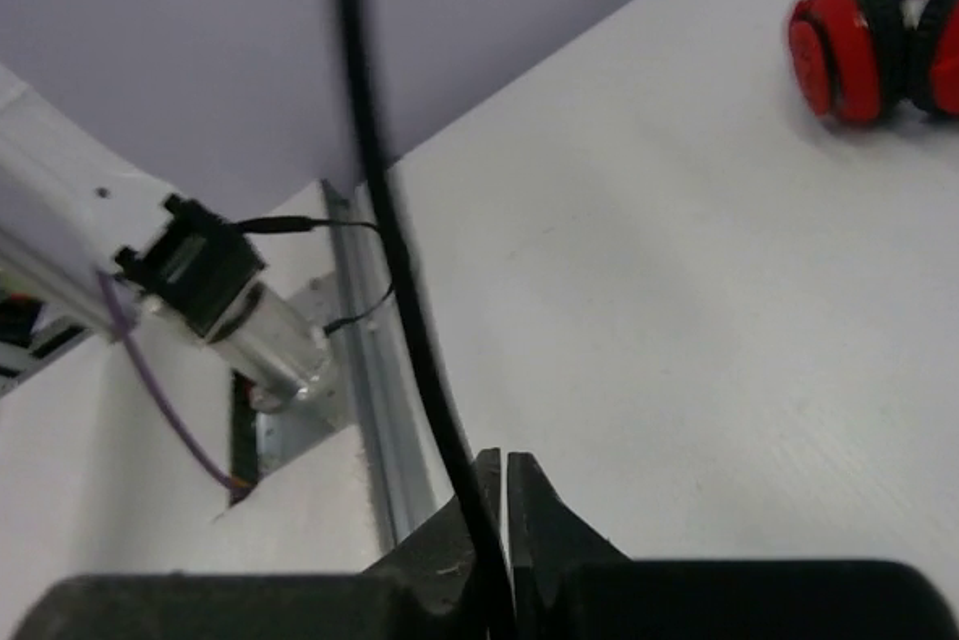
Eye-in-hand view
By how much should the gripper move forward to bring its tips level with the ear cup @ column 930, row 29? No need to be exact.
27 centimetres
Compute the lateral displacement of the ear cup @ column 930, row 29 from the center of the fingertips. No need to be exact.
23 centimetres to the right
